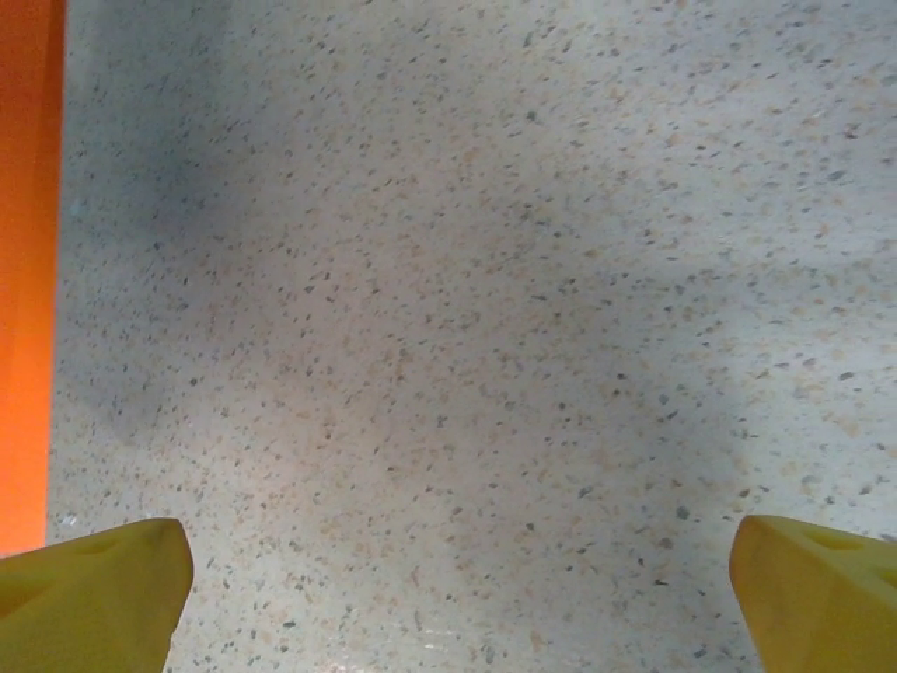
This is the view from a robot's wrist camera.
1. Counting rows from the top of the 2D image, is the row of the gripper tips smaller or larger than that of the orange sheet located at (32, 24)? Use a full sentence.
The row number is larger for the gripper tips.
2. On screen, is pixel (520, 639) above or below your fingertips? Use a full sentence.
In the image, pixel (520, 639) is below the fingertips.
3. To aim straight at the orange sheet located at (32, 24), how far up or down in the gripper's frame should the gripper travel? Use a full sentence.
In the wrist view, the vertical jog that puts the tool tip in line with the orange sheet located at (32, 24) is 8.6 centimetres up.
